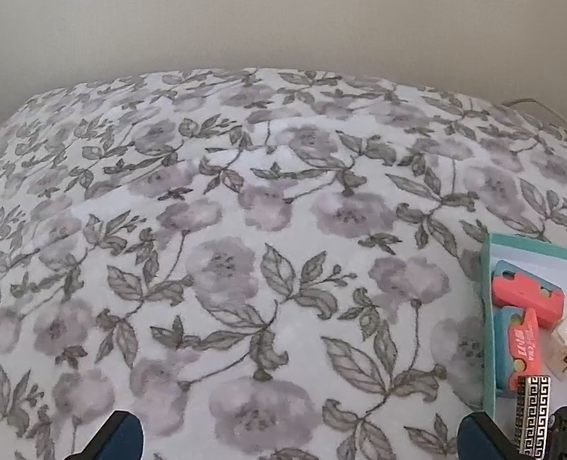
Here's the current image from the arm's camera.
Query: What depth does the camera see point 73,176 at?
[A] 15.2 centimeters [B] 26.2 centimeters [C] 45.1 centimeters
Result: C
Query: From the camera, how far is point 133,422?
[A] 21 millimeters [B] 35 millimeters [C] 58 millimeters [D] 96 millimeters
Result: D
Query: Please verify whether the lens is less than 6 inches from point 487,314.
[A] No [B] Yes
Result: A
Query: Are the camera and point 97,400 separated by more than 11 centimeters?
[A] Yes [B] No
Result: A
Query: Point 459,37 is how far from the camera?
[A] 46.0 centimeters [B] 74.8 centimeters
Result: A
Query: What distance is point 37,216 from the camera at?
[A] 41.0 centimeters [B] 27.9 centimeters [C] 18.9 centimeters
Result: A
